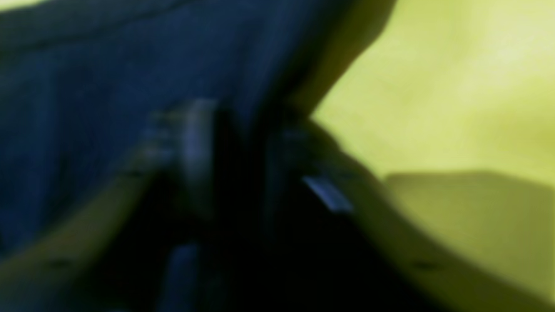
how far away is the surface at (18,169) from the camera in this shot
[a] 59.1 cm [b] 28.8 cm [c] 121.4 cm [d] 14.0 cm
[d]
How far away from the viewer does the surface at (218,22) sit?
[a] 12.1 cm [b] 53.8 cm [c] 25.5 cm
[a]
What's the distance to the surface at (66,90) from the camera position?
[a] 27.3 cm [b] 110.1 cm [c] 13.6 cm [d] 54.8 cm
[c]
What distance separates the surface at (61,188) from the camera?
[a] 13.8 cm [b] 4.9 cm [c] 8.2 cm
[a]
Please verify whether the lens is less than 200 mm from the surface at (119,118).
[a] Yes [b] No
[a]
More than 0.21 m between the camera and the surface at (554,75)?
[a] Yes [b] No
[b]
